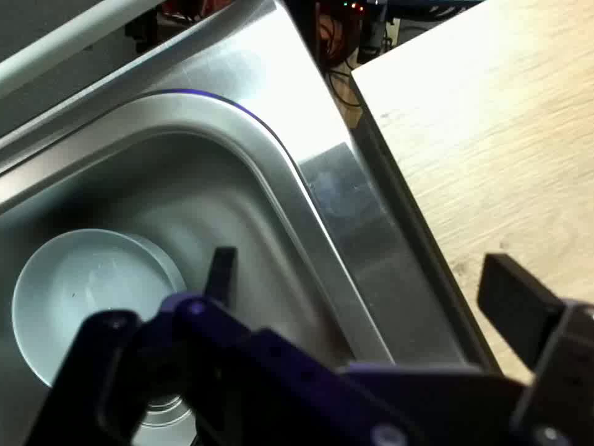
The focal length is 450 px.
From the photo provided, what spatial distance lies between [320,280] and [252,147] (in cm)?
11.6

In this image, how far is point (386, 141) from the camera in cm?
34.4

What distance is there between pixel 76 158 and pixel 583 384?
0.384 meters

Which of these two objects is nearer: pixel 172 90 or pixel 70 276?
pixel 172 90

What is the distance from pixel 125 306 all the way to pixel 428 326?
33.6 centimetres

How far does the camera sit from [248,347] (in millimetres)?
92

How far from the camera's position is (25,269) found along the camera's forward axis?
474 mm

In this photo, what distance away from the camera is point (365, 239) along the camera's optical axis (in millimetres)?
350

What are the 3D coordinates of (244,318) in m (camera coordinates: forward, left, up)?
(0.501, 0.059, -0.106)

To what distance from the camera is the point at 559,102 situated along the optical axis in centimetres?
33.9

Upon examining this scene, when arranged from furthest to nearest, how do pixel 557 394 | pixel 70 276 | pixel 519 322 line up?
pixel 70 276, pixel 519 322, pixel 557 394

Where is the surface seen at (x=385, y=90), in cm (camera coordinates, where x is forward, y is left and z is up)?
(34.5, -6.5, 9.9)

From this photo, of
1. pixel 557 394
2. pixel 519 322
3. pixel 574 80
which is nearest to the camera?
pixel 557 394

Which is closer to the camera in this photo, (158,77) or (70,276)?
(158,77)

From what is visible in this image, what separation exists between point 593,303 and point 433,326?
0.357 feet

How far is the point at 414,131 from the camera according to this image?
34.4 cm

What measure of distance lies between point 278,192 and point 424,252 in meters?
0.121

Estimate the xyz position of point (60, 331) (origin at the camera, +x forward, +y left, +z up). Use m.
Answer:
(0.488, 0.263, -0.120)

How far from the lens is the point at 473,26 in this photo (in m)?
0.343

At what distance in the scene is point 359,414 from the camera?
7.3cm

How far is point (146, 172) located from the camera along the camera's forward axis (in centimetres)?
47.2

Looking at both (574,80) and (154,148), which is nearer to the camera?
(574,80)
